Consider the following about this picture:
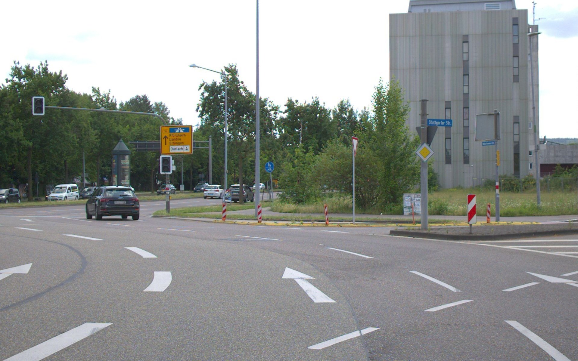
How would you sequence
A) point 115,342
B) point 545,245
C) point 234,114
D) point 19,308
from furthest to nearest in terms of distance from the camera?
point 234,114, point 545,245, point 19,308, point 115,342

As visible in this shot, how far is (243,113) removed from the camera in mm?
78388

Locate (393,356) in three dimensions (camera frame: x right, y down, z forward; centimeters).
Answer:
(86, 145, 835)

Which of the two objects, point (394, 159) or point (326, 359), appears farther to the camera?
point (394, 159)

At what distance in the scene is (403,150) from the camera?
48.6 metres

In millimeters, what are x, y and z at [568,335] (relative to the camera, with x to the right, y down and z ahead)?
(2649, 1483, 9702)

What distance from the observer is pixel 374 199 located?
51.9 metres

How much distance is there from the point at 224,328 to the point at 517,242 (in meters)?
15.9

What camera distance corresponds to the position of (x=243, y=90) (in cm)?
7819

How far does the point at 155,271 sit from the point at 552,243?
11977 mm

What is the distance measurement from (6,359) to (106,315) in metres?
2.42

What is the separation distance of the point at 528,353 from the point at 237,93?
2740 inches

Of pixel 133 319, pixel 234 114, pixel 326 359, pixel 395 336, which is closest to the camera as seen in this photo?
pixel 326 359

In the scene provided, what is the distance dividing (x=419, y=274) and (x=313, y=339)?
663 cm

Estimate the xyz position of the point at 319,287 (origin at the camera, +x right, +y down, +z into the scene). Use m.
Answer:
(0.42, 1.44, 13.51)

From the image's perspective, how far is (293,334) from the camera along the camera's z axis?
940 centimetres

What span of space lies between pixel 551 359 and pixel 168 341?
3184mm

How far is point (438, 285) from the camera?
14100 mm

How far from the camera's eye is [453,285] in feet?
46.1

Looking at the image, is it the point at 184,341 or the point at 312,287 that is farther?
the point at 312,287

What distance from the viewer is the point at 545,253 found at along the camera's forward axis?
68.3 ft

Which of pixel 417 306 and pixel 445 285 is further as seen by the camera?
pixel 445 285

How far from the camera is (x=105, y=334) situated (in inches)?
363
